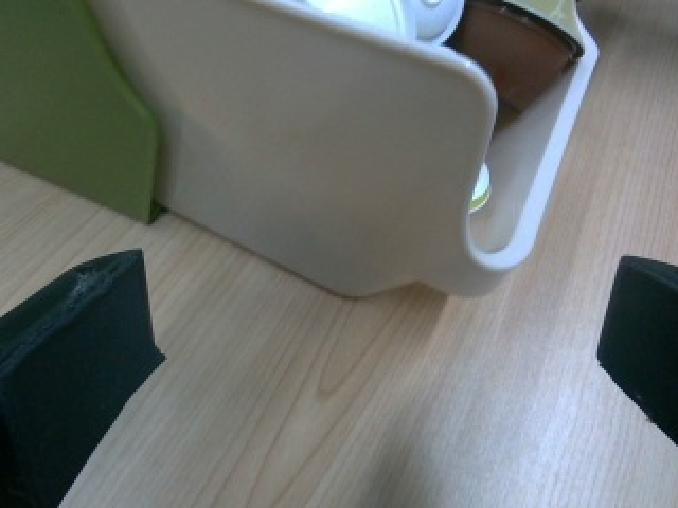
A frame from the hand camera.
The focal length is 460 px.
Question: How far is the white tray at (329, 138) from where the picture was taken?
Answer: approx. 11 centimetres

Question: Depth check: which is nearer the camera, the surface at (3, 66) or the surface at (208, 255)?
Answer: the surface at (3, 66)

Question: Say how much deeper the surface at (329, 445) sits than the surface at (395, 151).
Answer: approx. 5 centimetres

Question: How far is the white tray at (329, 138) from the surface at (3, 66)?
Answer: approx. 12 centimetres

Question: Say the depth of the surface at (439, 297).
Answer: approx. 18 centimetres

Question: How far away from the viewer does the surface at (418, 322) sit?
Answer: approx. 18 centimetres

